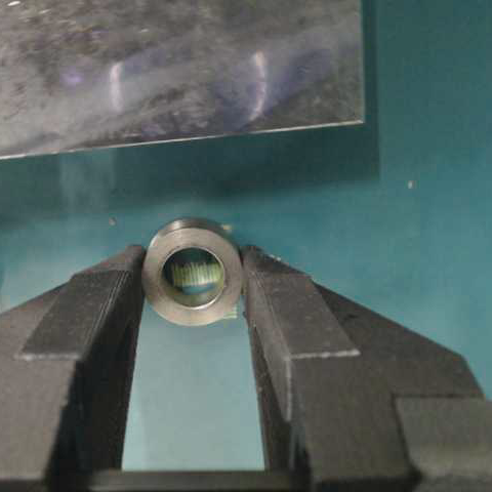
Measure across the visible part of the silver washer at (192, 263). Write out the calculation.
Actual span ≈ 2.6 cm
Endpoints: (192, 218), (192, 325)
Span in pixels = 325 - 218 = 107 px
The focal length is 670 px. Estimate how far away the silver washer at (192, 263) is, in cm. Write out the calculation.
Depth = focal length · actual span / span in pixels = 670 · 2.6 / 107 = 16.3 cm
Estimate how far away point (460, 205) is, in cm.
16.6
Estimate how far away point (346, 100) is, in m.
0.134
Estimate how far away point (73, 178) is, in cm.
16.1
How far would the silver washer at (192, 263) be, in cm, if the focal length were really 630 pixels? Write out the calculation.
Depth = focal length · actual span / span in pixels = 630 · 2.6 / 107 = 15.3 cm
